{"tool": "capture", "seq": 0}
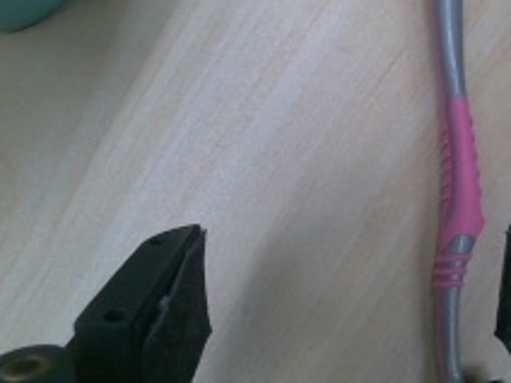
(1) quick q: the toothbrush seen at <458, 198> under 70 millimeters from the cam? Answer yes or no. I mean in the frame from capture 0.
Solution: No.
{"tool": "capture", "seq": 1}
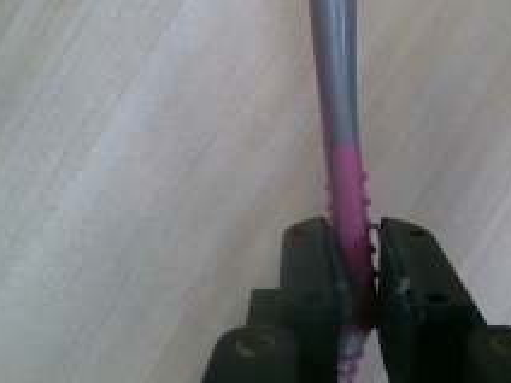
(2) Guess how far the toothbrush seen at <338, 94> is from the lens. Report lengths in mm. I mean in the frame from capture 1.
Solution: 88 millimeters.
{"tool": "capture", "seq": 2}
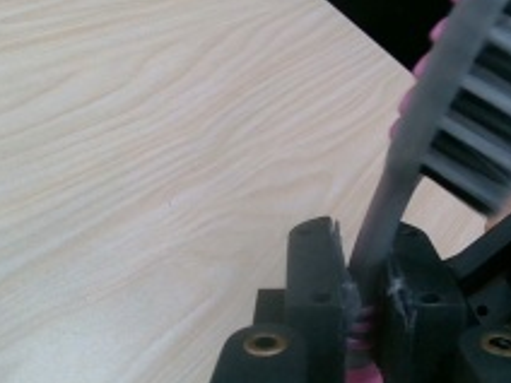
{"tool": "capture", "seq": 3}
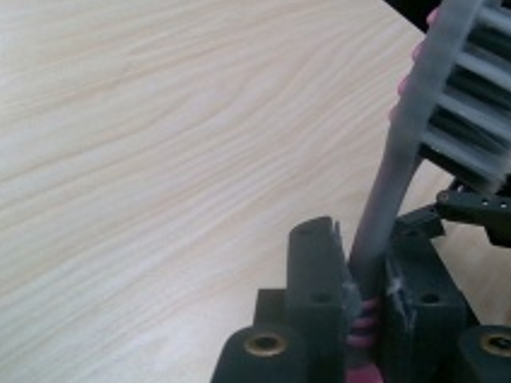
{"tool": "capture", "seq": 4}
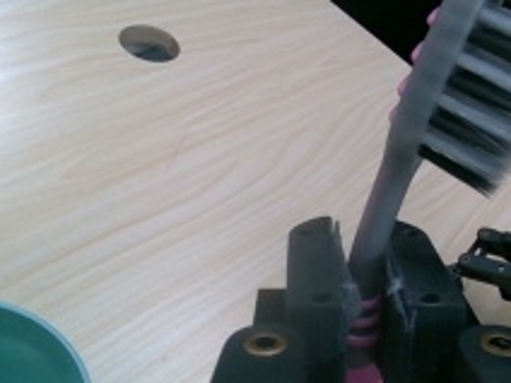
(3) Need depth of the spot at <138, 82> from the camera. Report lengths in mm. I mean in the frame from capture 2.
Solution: 322 millimeters.
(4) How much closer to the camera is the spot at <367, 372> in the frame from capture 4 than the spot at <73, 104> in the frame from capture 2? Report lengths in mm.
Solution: 198 millimeters.
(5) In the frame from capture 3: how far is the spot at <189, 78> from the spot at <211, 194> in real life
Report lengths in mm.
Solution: 97 millimeters.
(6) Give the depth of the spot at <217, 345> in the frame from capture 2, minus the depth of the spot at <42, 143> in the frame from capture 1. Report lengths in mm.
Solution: 93 millimeters.
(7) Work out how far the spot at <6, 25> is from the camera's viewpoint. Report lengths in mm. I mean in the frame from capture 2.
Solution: 309 millimeters.
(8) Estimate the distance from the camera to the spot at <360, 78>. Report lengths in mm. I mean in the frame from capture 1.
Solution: 146 millimeters.
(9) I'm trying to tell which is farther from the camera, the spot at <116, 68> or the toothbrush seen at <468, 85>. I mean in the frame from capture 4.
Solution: The spot at <116, 68>.
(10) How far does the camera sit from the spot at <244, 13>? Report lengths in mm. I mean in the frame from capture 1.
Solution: 143 millimeters.
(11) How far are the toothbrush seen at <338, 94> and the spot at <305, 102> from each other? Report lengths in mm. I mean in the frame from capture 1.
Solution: 57 millimeters.
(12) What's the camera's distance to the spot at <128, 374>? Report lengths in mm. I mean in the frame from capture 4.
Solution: 270 millimeters.
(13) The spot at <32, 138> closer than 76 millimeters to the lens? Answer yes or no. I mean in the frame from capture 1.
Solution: No.
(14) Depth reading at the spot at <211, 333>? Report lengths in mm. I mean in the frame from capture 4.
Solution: 298 millimeters.
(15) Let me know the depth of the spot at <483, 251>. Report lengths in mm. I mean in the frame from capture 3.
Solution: 347 millimeters.
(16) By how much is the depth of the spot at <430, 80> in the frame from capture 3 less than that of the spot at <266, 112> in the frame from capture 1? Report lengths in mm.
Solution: 67 millimeters.
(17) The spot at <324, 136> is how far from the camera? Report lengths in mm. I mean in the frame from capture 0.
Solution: 149 millimeters.
